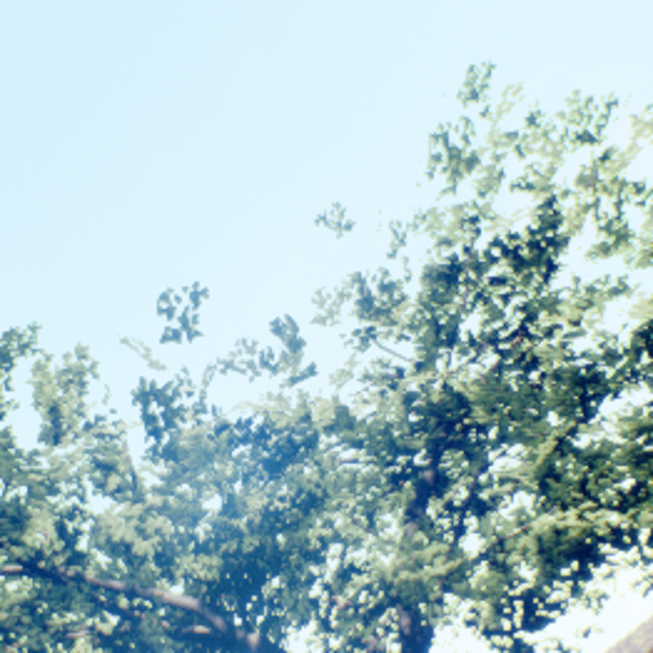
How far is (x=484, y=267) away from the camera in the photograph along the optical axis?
1227 centimetres

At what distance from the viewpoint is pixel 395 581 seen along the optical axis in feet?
29.3

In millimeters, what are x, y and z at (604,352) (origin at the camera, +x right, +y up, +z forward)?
(3418, -406, 10559)

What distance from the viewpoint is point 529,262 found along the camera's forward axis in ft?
41.7

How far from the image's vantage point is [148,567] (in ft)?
41.1

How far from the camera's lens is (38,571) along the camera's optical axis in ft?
29.8

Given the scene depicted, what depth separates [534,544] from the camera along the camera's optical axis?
337 inches

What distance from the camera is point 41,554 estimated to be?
1065cm

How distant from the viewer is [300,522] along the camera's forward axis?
13.6m

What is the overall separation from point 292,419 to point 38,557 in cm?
384

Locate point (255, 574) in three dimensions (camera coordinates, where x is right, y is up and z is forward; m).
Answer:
(-1.30, -4.28, 13.20)

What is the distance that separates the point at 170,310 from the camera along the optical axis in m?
10.8

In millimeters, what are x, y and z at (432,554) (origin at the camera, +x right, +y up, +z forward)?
(1106, -2574, 8820)
